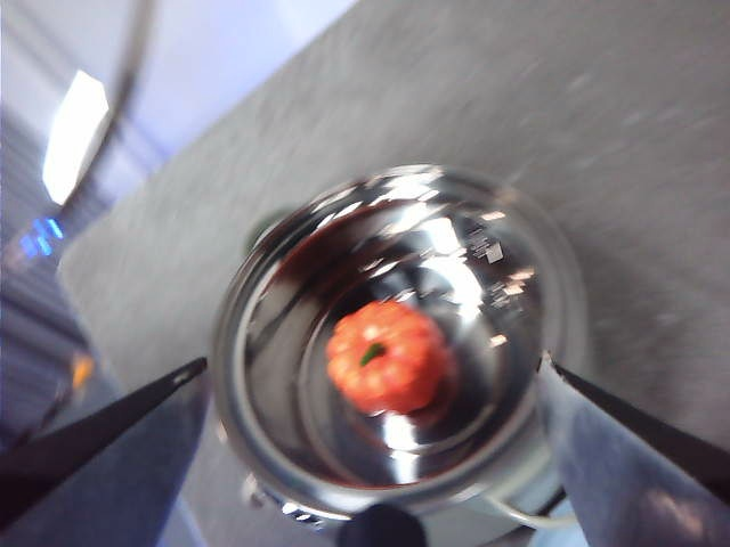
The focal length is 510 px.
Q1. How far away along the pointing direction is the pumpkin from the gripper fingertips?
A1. 175 mm

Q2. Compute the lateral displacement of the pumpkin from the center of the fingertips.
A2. 8 mm right

